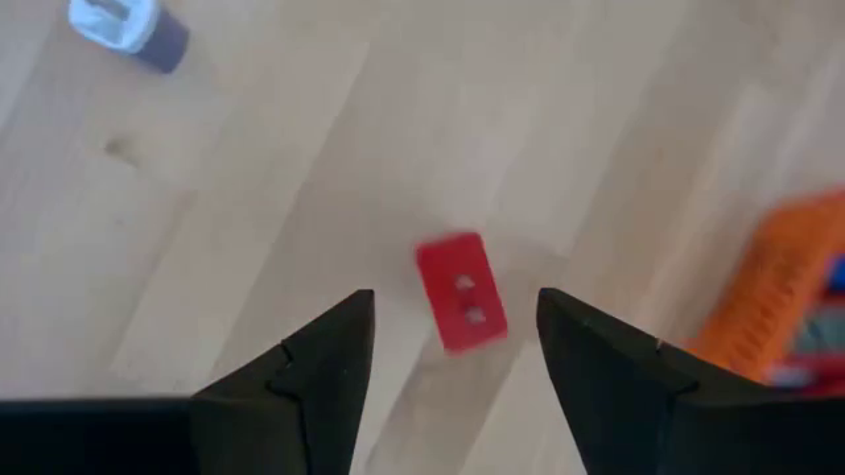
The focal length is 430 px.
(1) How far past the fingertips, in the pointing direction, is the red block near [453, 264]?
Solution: 0.06 meters
